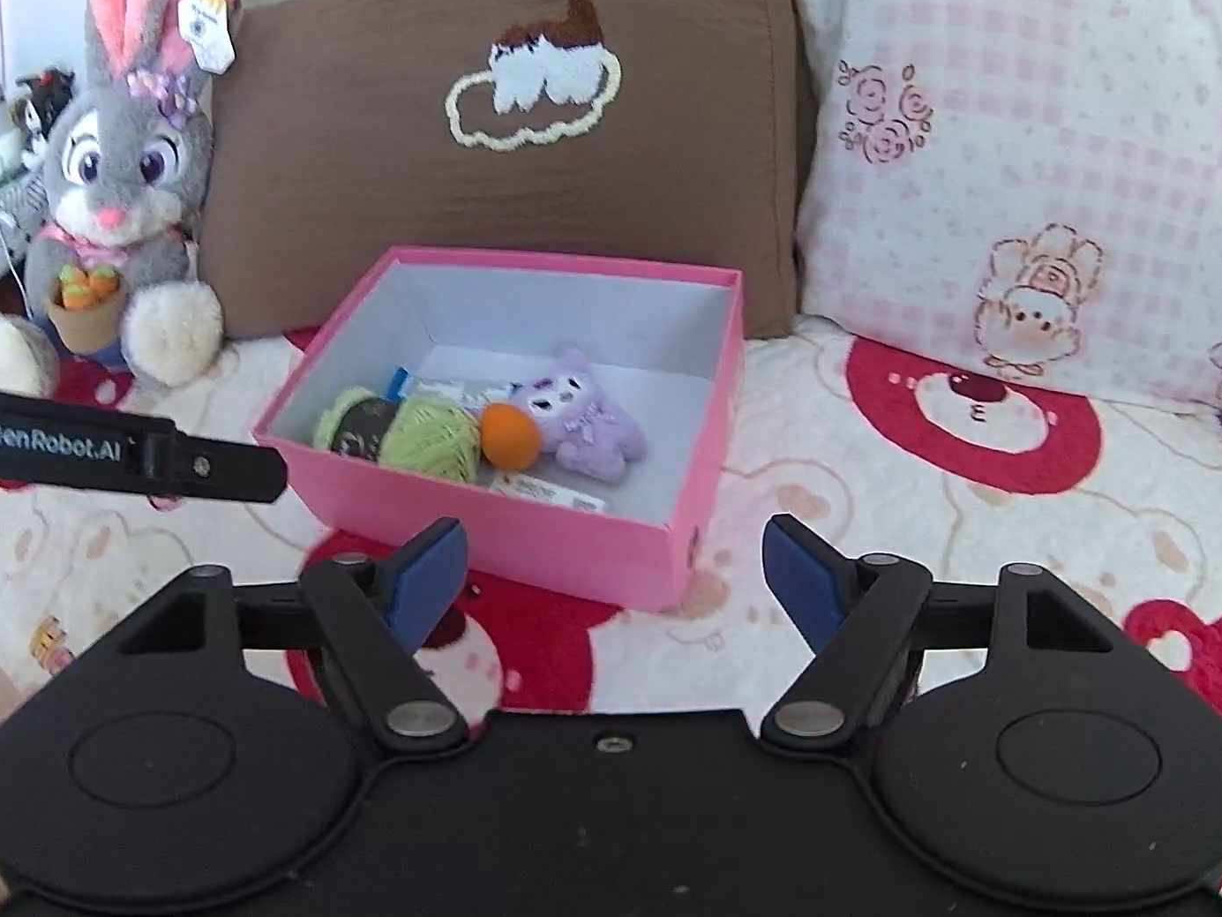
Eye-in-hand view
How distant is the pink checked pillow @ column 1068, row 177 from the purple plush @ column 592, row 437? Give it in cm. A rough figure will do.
Roughly 40cm in a straight line.
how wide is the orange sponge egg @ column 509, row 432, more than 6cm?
No
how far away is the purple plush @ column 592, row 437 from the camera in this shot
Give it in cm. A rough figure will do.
Depth: 45cm.
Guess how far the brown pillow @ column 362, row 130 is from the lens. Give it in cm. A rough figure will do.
The brown pillow @ column 362, row 130 sits about 53cm away.
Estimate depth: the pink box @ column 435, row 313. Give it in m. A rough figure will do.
Around 0.56m.
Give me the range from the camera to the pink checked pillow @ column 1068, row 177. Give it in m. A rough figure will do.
It's roughly 0.38m from the lens.
